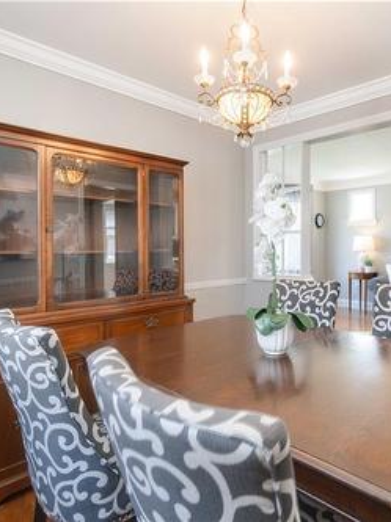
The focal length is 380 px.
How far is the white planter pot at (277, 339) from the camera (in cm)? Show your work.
Edge pixels: (255, 335), (294, 335)
Physical span ≈ 15.9 cm
Apparent span = 294 - 255 = 39 px
Distance = focal length · physical span / apparent span = 380 · 15.9 / 39 = 154.9 cm
